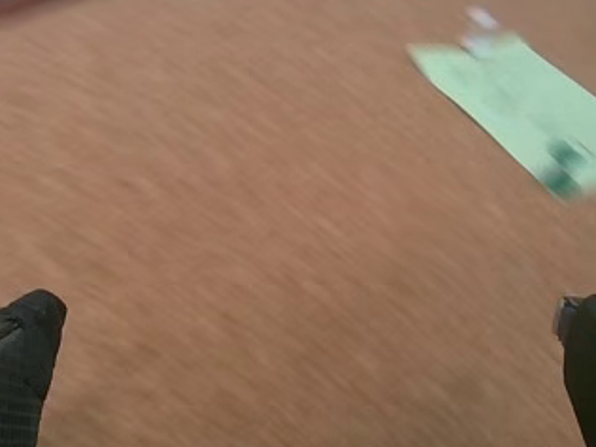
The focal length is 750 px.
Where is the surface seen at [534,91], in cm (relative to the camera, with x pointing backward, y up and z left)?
(-25.6, 4.4, -7.9)

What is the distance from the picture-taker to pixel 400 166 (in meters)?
0.215

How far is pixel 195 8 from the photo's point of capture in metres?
0.265

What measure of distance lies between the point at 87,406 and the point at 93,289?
3.1 cm

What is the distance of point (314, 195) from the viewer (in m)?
0.200

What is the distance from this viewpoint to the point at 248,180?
20.1cm

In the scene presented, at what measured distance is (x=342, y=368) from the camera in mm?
159

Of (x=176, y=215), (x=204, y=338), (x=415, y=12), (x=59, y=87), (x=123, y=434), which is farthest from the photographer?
(x=415, y=12)

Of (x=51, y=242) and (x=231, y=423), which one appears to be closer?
(x=231, y=423)

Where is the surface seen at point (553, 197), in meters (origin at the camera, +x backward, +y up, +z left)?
(-0.215, 0.007, -0.072)

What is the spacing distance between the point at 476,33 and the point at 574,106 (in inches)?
1.94

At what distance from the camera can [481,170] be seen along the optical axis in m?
0.220

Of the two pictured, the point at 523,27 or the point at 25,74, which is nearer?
the point at 25,74

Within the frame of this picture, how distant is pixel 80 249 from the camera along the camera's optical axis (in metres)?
0.173

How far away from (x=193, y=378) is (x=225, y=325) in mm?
16

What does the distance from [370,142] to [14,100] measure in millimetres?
104

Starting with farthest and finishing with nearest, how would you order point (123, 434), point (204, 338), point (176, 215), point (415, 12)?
point (415, 12)
point (176, 215)
point (204, 338)
point (123, 434)

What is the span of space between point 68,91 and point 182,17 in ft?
0.192

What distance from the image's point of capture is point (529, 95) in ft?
0.833

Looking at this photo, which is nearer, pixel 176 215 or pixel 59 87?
pixel 176 215

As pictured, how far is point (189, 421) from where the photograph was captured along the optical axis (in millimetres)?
143

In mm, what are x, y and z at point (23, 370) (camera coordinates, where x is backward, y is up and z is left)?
(-87, -18, 33)

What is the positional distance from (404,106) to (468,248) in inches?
2.47
